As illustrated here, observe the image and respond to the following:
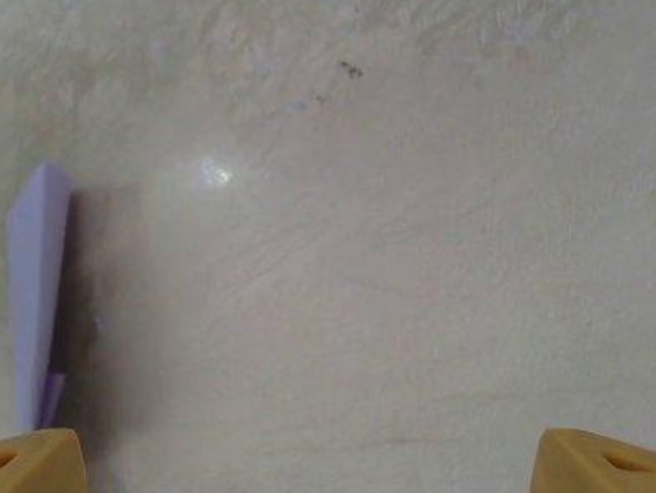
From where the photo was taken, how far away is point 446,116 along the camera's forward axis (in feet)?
0.768

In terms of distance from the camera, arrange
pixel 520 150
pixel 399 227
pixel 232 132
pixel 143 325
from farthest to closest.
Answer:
pixel 143 325 > pixel 232 132 > pixel 399 227 > pixel 520 150

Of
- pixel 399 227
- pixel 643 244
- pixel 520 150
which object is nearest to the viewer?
pixel 643 244

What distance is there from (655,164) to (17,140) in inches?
13.67

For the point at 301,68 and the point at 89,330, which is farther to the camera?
the point at 89,330

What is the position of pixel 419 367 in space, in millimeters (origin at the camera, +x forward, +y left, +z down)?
(234, -32, 42)

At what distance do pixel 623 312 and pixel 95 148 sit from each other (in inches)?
10.57

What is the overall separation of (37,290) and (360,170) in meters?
0.181

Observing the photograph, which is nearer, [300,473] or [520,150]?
[520,150]

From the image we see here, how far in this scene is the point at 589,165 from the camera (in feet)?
0.677

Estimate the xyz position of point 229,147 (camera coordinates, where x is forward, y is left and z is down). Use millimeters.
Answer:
(292, 44, -44)

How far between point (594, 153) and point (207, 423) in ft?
0.622

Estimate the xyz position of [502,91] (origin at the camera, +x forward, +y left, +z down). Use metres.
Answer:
(0.223, -0.059, -0.052)

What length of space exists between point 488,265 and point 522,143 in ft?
0.135

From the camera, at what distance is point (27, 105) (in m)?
0.388

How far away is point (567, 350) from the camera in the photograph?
0.677ft

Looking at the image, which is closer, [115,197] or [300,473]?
[300,473]

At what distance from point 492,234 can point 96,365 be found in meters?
0.214

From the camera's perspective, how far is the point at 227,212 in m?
0.290

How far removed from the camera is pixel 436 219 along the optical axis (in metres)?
0.234

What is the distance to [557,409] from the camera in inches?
8.15

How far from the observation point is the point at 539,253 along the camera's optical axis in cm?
21.3

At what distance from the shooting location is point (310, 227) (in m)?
0.264
